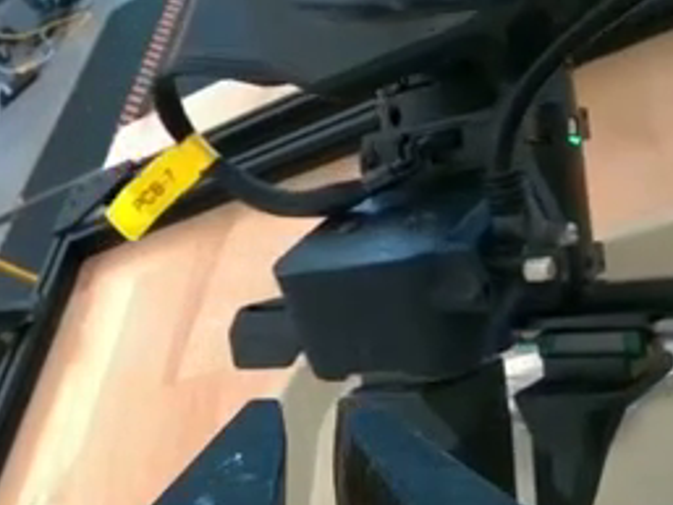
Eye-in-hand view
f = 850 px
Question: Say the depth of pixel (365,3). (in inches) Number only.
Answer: 6

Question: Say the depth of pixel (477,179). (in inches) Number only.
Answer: 9

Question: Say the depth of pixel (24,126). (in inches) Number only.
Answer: 150

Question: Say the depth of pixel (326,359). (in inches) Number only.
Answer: 9

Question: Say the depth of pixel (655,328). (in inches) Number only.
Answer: 10

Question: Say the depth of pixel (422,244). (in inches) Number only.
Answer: 8

